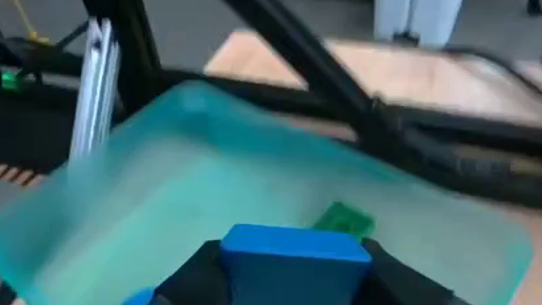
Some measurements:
Operator: Between pixel x=106, y=222 and the tray seen at x=223, y=186, how far is it, in inches? Leave out the unit.
Robot: 3.6
Operator: Please determine how far apart the small blue block seen at x=293, y=265 and pixel x=211, y=32 are. I need it in inches. Leave out the unit.
Robot: 82.1
Operator: camera to the tray seen at x=223, y=186 distance pls
I need it in inches. Leave out the unit.
Robot: 13.3
Operator: Distance from camera to the small blue block seen at x=293, y=265: does it exceed 2 in?
Robot: yes
Operator: which is nearer, pixel x=45, y=283 or pixel x=231, y=191
Robot: pixel x=45, y=283
Operator: Which object has the greater depth, pixel x=211, y=32 or pixel x=517, y=134?
Robot: pixel x=211, y=32
Operator: Depth estimate for pixel x=106, y=222, please. I need it in inches. Leave out the unit.
Robot: 12.3
